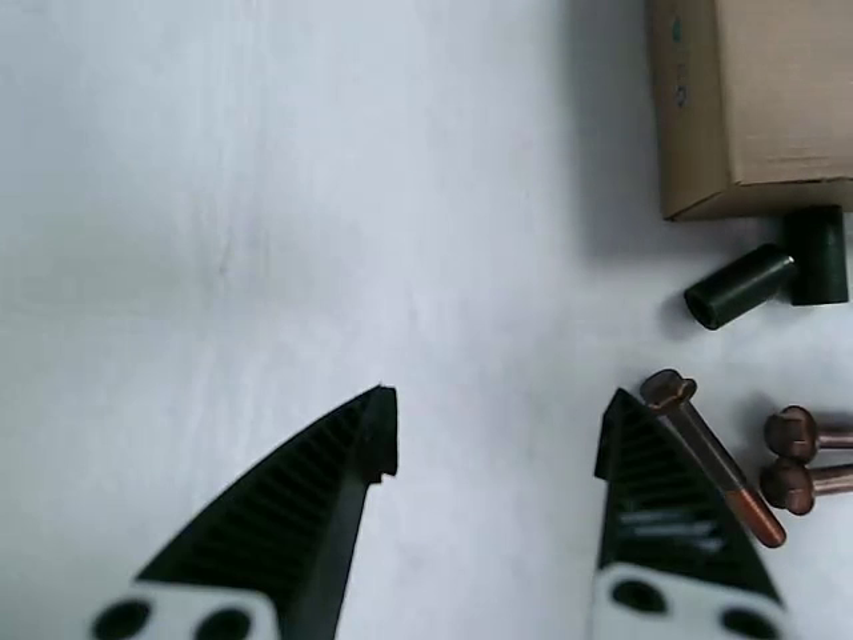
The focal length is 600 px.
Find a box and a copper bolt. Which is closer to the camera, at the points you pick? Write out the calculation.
Box: at (753, 74), depth ≈ 17.6 cm
Copper bolt: at (795, 436), depth ≈ 20.6 cm
Depths: 17.6 < 20.6
Closer to the camera: box
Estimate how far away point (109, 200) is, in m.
0.227
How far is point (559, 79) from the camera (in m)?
0.226
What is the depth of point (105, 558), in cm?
22.6
